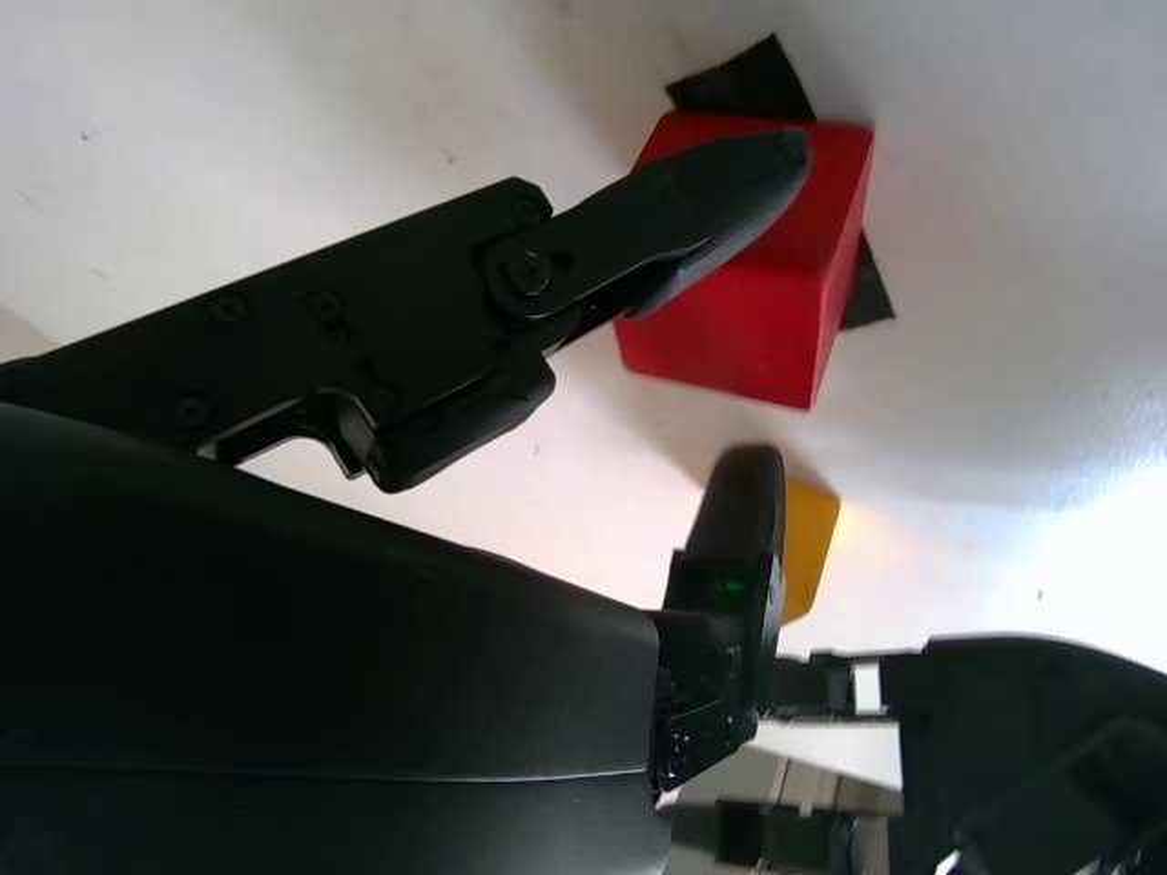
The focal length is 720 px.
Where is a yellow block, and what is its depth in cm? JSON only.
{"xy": [812, 511], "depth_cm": 28.5}
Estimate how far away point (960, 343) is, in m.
0.198
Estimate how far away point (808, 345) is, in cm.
14.6
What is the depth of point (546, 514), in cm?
44.1
